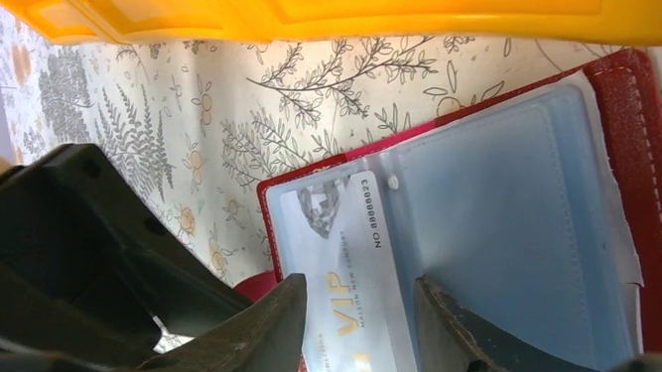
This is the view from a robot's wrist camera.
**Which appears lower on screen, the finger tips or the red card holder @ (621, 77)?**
The finger tips are lower in the shot.

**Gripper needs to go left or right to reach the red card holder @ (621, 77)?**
Pretty sure it's right.

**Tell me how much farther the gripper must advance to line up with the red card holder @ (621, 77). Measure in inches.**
0.5 in along the approach axis.

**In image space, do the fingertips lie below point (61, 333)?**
No.

